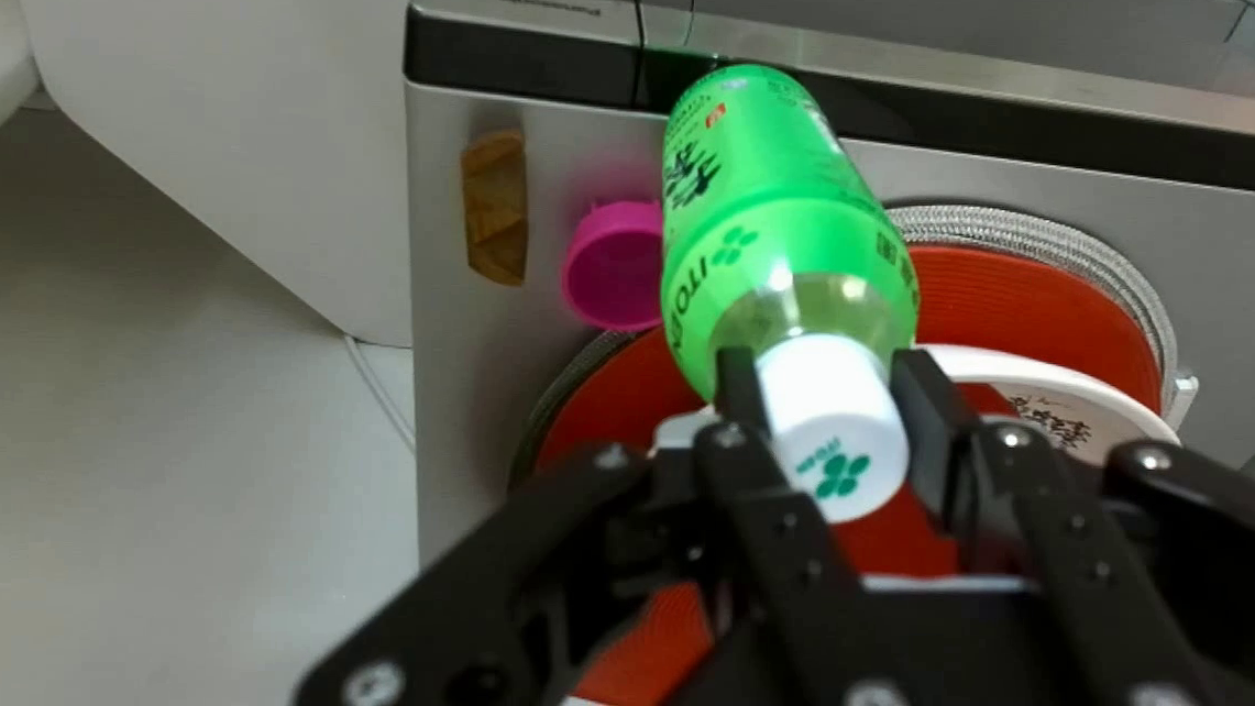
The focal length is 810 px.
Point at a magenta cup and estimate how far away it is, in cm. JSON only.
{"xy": [614, 251], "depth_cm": 33.4}
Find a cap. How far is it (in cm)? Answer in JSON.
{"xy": [834, 418], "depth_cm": 15.2}
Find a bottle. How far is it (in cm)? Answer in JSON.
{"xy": [790, 284], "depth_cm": 18.0}
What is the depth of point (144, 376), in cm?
71.6
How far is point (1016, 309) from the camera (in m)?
0.401
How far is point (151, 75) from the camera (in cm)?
60.5
